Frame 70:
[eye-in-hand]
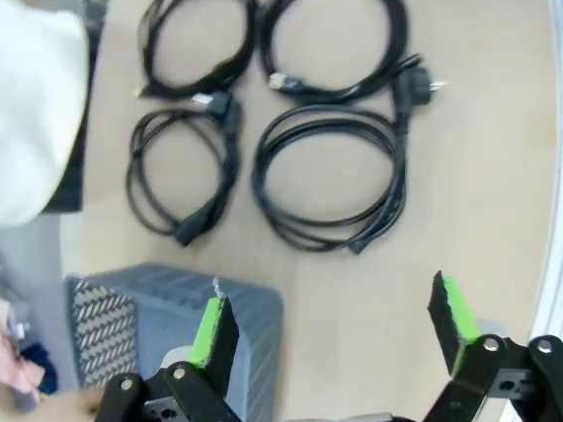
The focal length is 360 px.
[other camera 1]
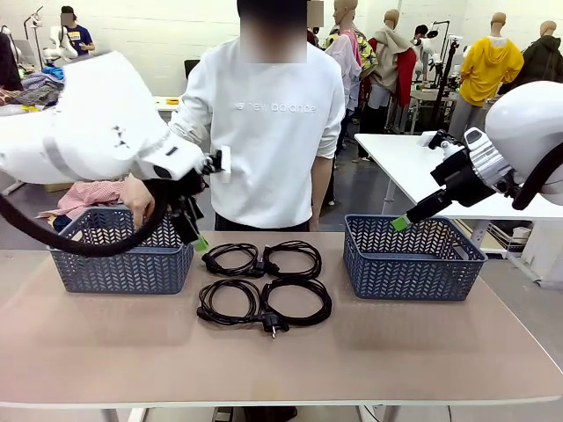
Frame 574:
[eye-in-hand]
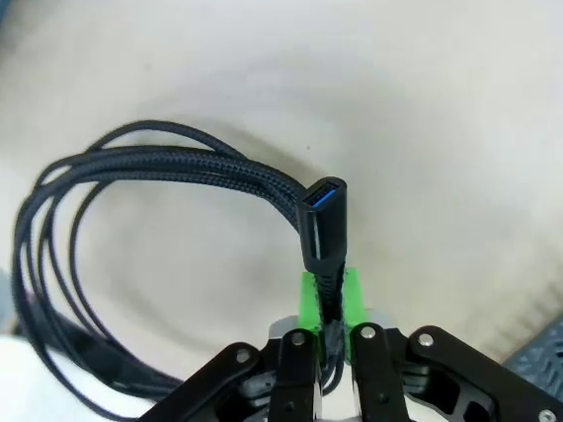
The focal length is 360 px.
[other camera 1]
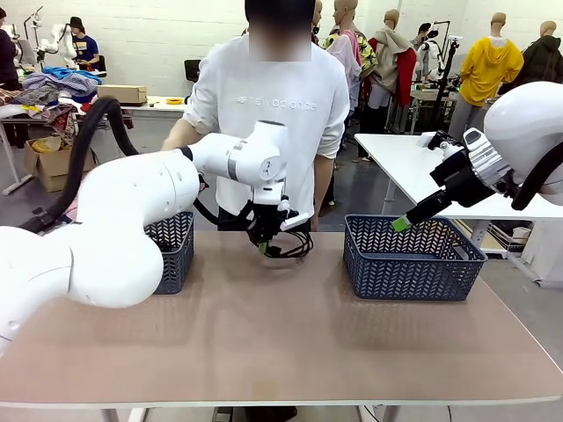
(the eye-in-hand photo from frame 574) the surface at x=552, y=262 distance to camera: 197 mm
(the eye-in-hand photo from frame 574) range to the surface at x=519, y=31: 137 mm
